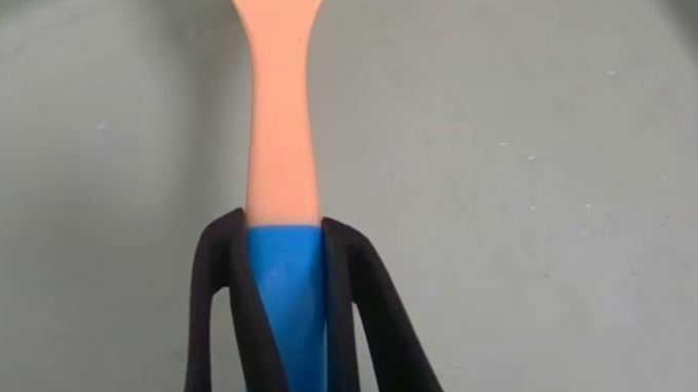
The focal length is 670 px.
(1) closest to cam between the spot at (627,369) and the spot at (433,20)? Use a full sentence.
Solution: From the camera's viewpoint, the closer of the spot at (627,369) and the spot at (433,20) is the spot at (627,369).
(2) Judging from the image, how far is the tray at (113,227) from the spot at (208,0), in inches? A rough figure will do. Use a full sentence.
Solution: The distance from the tray at (113,227) to the spot at (208,0) is 3 inches.
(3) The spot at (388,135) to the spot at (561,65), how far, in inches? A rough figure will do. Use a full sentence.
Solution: A straight line from the spot at (388,135) to the spot at (561,65) would be 2 inches long.
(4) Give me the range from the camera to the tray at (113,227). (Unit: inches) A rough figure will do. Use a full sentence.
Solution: The distance between the lens and the tray at (113,227) is 7 inches.
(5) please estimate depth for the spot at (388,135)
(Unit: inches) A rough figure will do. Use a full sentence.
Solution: The range from the camera to the spot at (388,135) is 8 inches.
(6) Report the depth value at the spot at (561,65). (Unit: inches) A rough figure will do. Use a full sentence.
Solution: The depth at the spot at (561,65) is 8 inches.
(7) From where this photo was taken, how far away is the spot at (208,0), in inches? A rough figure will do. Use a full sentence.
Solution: From the viewpoint of this photo, the spot at (208,0) is 8 inches away.
